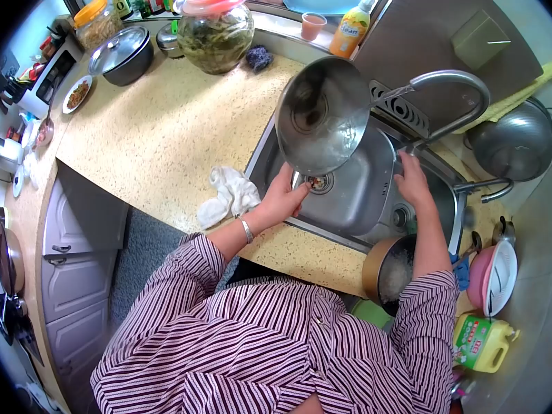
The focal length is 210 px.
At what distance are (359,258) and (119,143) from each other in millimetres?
741

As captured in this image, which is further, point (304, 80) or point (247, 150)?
point (247, 150)

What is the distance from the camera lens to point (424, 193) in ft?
1.13

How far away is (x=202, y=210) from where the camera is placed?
0.46 metres

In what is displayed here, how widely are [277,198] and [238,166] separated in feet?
0.54

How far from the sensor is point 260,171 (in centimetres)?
50.9

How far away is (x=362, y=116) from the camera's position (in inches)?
16.62

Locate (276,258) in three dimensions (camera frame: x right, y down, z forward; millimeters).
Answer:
(0, 118, 479)

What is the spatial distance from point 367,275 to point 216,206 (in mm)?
395

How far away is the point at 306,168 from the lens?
42.0cm

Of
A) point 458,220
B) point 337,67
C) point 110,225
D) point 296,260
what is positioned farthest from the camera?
point 110,225

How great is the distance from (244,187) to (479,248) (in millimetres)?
805

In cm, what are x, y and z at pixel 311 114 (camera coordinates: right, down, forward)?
(7.3, -19.8, 41.9)

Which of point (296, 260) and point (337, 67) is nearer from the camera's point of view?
point (337, 67)

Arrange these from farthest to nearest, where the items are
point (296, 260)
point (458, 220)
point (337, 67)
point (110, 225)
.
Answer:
point (110, 225), point (458, 220), point (296, 260), point (337, 67)

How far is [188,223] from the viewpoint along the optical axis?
47.0cm

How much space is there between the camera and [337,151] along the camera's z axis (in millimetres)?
458

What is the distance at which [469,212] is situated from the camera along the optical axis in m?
0.56

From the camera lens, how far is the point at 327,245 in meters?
0.49

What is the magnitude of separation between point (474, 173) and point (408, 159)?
534 millimetres

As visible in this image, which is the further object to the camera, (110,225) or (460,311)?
(110,225)

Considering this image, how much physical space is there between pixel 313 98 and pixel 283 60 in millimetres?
276

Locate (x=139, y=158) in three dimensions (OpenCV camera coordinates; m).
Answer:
(-0.368, -0.130, 0.475)
